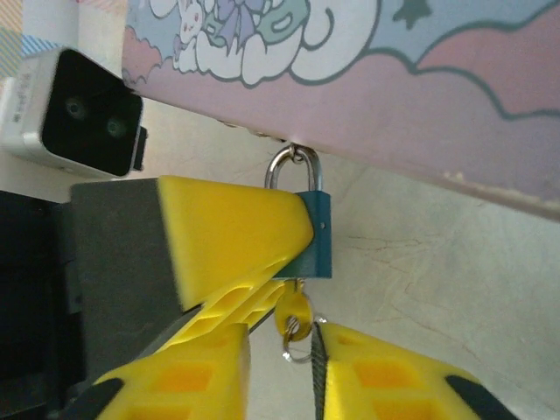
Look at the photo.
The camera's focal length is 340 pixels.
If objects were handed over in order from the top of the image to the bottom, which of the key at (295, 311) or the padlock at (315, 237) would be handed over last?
the key
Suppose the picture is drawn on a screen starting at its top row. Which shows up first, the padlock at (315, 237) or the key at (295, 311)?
the padlock
